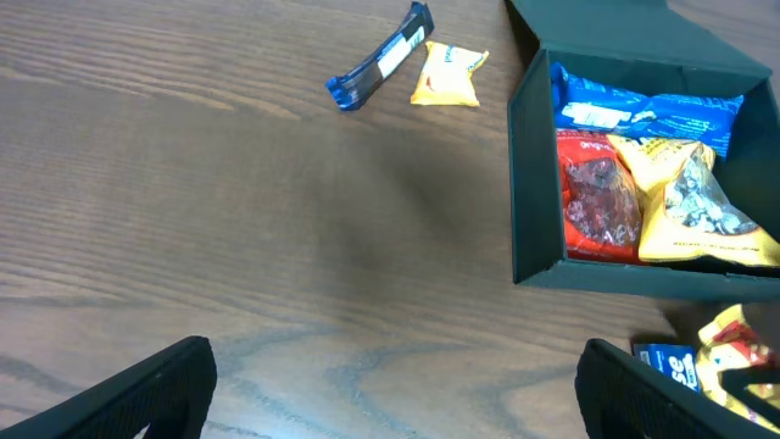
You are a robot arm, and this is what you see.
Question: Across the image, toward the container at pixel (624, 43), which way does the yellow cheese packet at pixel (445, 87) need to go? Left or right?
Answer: right

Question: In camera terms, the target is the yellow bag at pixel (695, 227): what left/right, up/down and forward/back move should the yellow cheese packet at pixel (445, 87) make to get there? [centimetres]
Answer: 18.3 centimetres to the right / 12.8 centimetres down / 6.5 centimetres back

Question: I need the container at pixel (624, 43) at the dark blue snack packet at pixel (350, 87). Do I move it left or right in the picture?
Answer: left

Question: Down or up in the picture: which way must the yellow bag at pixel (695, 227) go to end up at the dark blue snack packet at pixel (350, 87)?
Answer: up

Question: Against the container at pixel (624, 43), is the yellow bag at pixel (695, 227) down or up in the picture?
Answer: down

